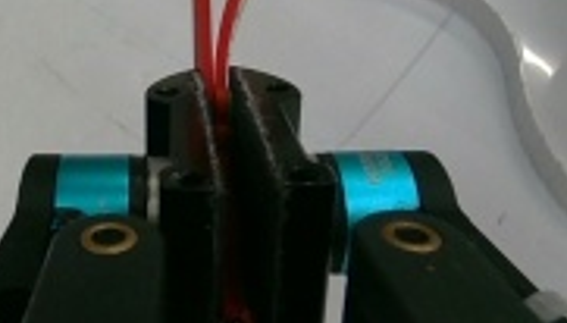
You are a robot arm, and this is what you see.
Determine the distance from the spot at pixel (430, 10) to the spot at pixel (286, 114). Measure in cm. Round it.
Approximately 19 cm.

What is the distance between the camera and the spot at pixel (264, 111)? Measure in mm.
Approximately 98 mm.

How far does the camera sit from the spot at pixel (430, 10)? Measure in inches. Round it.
Approximately 11 in.

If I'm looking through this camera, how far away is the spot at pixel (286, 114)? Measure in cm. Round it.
Approximately 10 cm.

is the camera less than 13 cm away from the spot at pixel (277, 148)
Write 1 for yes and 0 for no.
1

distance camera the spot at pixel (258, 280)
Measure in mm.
Approximately 91 mm.

